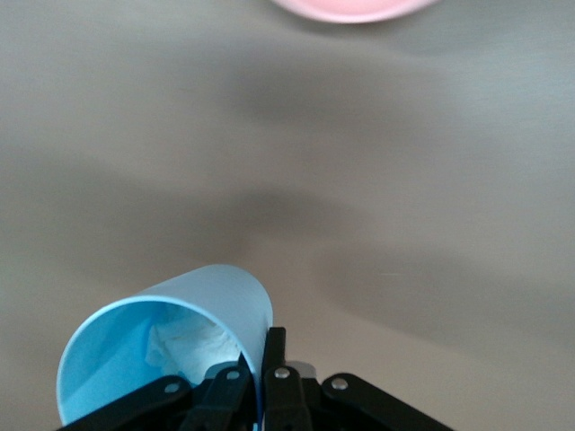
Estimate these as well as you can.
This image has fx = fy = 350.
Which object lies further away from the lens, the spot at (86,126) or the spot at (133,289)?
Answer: the spot at (133,289)
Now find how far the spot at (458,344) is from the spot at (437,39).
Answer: 0.215 m
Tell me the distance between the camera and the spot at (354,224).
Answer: 0.256 m
